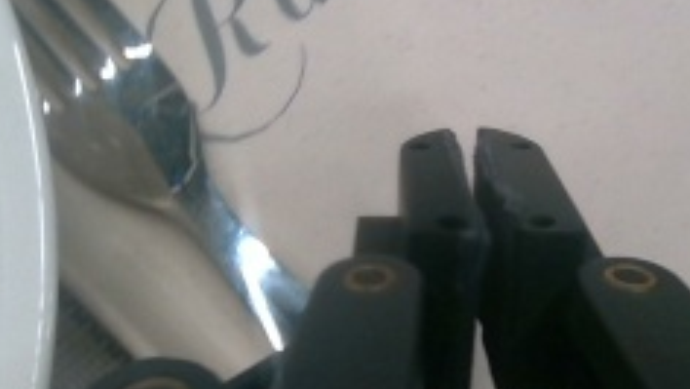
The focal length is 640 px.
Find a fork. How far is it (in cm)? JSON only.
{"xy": [118, 106], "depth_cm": 11.2}
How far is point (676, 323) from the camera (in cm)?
7.1
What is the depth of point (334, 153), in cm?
12.0
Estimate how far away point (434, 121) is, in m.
0.12
